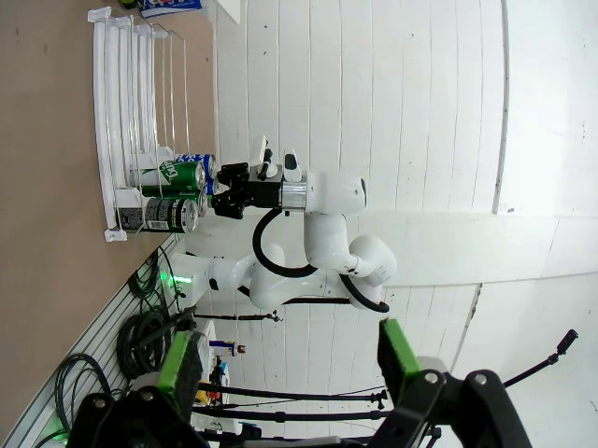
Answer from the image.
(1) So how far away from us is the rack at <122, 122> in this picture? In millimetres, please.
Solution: Roughly 523 mm from the viewpoint.
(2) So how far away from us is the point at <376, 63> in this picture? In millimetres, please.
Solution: Roughly 1914 mm from the viewpoint.
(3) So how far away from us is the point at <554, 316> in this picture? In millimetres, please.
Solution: Roughly 2532 mm from the viewpoint.
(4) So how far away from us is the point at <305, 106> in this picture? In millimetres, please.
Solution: Roughly 2023 mm from the viewpoint.
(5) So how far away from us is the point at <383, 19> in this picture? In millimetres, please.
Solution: Roughly 1805 mm from the viewpoint.
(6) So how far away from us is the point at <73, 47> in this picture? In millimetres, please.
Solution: Roughly 356 mm from the viewpoint.
